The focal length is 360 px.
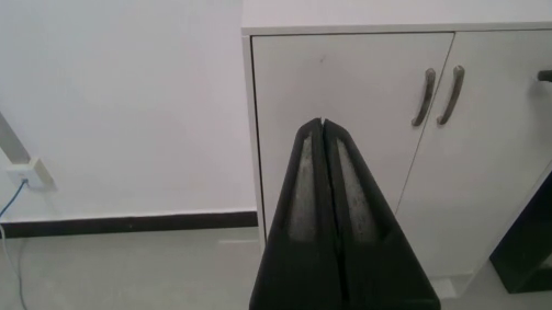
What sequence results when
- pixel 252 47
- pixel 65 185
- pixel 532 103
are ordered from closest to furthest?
pixel 252 47 < pixel 532 103 < pixel 65 185

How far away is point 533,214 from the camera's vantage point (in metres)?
0.803

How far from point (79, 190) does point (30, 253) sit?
0.286 metres

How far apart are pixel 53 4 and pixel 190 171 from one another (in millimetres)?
467

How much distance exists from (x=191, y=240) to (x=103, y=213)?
0.259m

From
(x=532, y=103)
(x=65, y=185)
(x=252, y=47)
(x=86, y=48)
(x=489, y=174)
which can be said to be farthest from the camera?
(x=65, y=185)

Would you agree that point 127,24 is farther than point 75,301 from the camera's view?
No

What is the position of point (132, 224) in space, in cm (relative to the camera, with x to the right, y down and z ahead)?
(-41.9, 20.2, 107.1)

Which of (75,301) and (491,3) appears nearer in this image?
(491,3)

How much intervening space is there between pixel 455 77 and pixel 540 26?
109mm

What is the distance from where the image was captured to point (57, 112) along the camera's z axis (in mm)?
801

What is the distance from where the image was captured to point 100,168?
3.029 feet

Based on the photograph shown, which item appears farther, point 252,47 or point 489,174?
point 489,174

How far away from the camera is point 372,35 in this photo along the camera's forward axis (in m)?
0.410

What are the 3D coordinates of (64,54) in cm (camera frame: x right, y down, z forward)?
(-41.1, -19.6, 70.8)

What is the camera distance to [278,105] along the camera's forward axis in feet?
1.538

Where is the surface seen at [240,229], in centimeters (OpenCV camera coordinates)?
(-10.6, 22.7, 110.3)

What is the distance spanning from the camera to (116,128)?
83.9 centimetres

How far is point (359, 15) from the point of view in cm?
41.7

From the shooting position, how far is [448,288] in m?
0.940

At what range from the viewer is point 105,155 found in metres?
0.894

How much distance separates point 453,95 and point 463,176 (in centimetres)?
18.9

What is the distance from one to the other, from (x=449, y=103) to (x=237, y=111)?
1.534ft
